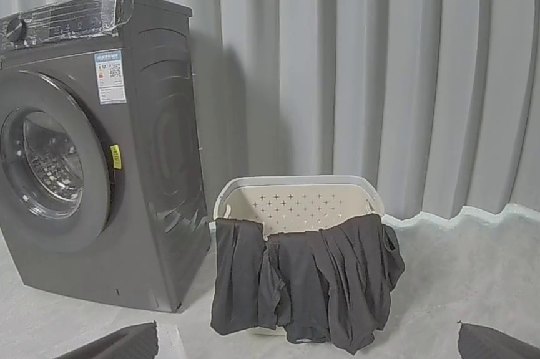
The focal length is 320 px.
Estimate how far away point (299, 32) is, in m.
1.109
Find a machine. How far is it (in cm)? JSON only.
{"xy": [77, 90], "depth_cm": 63.1}
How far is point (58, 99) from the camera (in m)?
0.604
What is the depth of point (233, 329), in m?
0.671
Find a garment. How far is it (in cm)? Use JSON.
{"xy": [327, 283], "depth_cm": 68.6}
